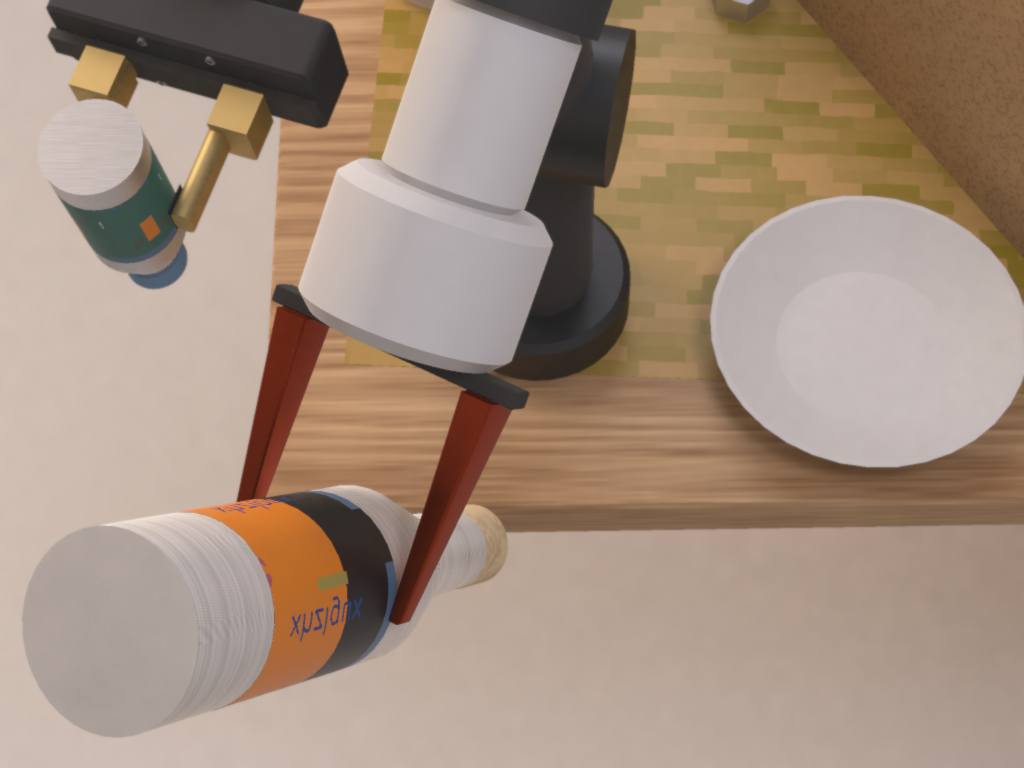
The camera depth at the bottle near (114, 190) is 90.8 cm.
The point at (992, 291) is at a depth of 114.1 cm.
The estimated depth of the point at (956, 18) from the camera is 111.5 cm.
From the look of it, the point at (190, 258) is 222.5 cm from the camera.
distance from the bottle near (114, 190) to the plate near (869, 331) is roughly 43.5 cm
The plate near (869, 331) appears at a camera distance of 114.8 cm.
Of the point at (510, 635) and the point at (1020, 461), the one sitting further away is the point at (510, 635).
The depth of the point at (519, 373) is 113.2 cm.
